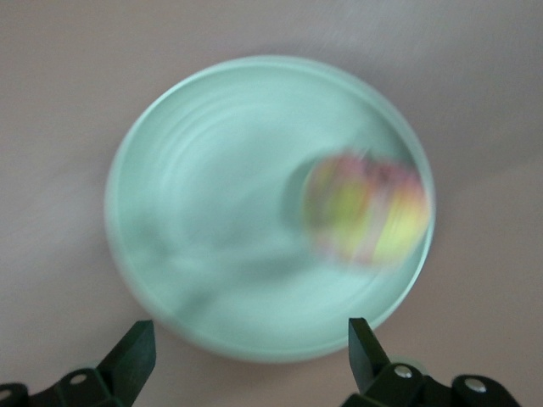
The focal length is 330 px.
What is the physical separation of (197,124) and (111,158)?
75mm

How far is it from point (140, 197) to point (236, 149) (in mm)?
81

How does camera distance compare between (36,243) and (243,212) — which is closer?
(243,212)

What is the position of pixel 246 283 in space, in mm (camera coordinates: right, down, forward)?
(-22, 65, 272)

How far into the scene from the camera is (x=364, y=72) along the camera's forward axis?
0.714 feet

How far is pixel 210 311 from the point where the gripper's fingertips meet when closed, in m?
0.125

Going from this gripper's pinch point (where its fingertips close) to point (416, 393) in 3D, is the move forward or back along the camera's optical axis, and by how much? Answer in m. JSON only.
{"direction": "back", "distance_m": 0.070}

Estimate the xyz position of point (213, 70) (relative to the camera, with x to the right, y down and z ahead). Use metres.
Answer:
(-0.038, -0.085, 0.208)

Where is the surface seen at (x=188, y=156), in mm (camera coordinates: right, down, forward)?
(-62, -35, 240)

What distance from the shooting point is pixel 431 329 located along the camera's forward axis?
0.282 metres

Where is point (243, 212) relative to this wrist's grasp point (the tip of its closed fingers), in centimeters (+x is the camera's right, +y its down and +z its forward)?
(-1.2, -5.4, 8.9)

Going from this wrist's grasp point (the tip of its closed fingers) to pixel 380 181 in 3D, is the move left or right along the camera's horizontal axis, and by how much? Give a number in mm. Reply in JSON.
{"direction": "right", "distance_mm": 69}

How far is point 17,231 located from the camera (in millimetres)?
274

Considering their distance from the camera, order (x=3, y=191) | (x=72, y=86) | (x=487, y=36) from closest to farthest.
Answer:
1. (x=487, y=36)
2. (x=72, y=86)
3. (x=3, y=191)

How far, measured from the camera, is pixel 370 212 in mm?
174

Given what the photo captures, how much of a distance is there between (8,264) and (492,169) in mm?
401

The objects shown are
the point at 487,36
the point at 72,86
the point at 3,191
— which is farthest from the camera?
the point at 3,191

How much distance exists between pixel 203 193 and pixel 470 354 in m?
0.271

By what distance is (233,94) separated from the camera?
0.221 metres

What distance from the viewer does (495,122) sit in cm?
22.3

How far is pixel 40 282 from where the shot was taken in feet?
0.953

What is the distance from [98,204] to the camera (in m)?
0.262

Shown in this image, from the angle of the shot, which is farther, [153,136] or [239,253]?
[239,253]

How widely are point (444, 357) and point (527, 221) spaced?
13.8 centimetres

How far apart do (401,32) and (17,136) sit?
0.938 feet

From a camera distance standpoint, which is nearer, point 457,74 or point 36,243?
point 457,74

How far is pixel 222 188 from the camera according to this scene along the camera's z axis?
0.247 metres
